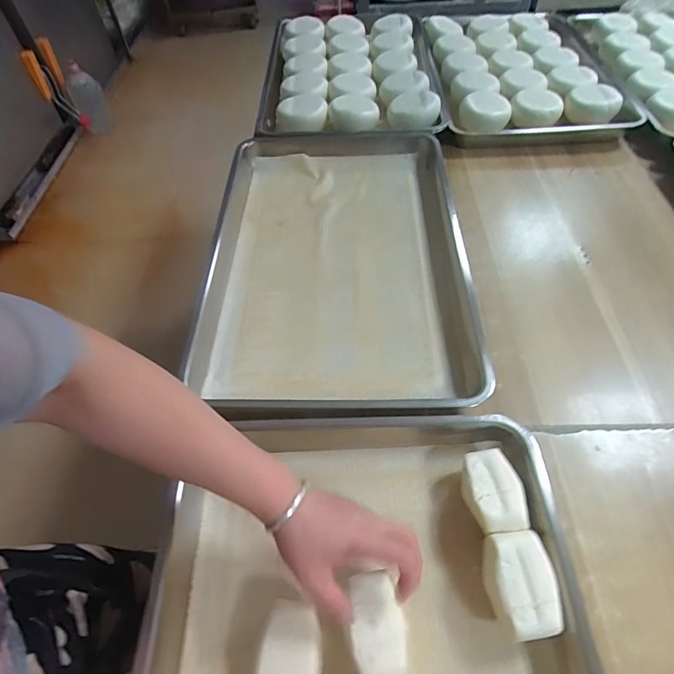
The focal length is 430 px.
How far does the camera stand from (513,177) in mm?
865

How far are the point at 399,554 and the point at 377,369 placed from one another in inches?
10.71

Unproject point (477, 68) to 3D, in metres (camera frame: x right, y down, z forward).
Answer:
(0.324, -0.621, 0.997)

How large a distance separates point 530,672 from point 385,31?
49.08 inches

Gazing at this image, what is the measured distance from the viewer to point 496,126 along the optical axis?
0.90 metres

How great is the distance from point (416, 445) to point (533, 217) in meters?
0.51

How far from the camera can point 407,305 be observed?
0.66 meters

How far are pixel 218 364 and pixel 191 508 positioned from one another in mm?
194

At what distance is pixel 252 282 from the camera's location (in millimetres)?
706

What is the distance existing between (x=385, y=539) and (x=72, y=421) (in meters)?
0.27

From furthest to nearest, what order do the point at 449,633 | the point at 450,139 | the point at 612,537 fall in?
the point at 450,139 > the point at 612,537 > the point at 449,633

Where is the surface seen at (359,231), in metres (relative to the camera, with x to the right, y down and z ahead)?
(0.040, -0.187, 0.759)

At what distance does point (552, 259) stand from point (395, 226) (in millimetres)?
265

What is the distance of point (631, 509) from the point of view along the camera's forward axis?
486mm

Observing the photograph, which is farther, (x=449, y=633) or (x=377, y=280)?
(x=377, y=280)

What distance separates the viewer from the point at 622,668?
40.1 cm

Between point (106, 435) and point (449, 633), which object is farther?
point (449, 633)

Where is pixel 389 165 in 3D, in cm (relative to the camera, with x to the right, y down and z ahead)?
(10.5, -34.3, 86.3)

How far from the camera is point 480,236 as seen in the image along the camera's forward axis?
77.8cm

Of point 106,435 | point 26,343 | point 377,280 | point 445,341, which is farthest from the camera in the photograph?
point 377,280

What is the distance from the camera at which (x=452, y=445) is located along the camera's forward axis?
1.680 feet

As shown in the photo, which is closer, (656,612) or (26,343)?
(26,343)

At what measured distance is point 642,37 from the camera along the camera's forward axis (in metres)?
1.06
